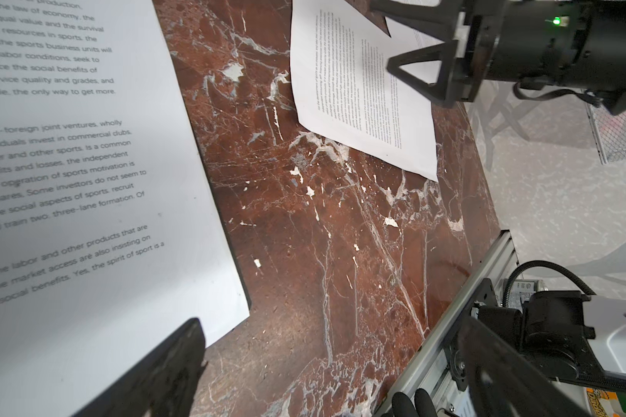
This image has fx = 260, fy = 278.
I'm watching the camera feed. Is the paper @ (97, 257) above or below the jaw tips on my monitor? above
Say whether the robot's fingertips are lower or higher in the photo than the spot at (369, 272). lower
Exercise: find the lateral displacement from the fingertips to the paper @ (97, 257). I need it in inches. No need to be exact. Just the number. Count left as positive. 5
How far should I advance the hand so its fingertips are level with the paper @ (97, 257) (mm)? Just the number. 55
